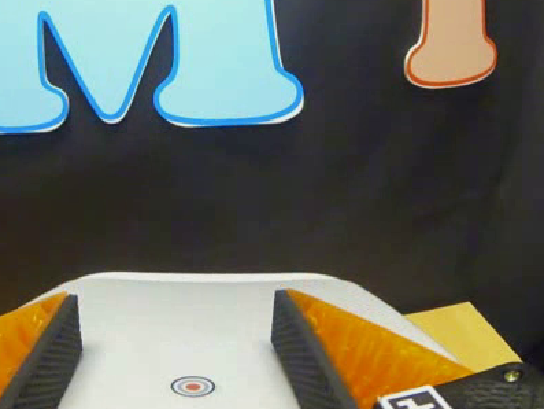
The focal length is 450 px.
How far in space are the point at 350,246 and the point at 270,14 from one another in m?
0.338

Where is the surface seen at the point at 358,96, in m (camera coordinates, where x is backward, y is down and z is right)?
(-0.452, -0.126, 0.096)

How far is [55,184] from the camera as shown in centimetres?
43.4

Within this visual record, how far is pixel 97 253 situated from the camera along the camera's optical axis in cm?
48.9

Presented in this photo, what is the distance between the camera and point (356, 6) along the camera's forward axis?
0.404 metres

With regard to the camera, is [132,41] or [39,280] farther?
[39,280]

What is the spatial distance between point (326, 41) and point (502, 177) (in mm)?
361

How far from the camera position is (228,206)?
1.575 feet

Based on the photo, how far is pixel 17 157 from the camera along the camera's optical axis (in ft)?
1.351

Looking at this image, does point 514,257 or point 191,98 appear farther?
point 514,257

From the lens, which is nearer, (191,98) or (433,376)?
(433,376)

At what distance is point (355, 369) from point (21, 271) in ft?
1.692

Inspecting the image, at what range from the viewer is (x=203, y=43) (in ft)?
1.237

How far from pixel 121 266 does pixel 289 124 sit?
27.5 cm

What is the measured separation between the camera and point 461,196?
57.7cm

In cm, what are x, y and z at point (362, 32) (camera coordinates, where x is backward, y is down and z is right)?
(-41.8, -19.7, 10.2)

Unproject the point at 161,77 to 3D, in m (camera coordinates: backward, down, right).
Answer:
(-0.387, -0.136, -0.104)

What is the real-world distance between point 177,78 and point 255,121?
0.296 feet

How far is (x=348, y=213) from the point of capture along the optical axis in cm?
53.2

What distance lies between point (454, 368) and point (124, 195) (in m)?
0.409

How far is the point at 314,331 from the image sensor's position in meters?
0.134

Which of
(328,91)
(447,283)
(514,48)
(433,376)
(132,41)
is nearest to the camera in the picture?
(433,376)

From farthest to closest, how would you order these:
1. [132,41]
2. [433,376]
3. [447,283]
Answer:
1. [447,283]
2. [132,41]
3. [433,376]
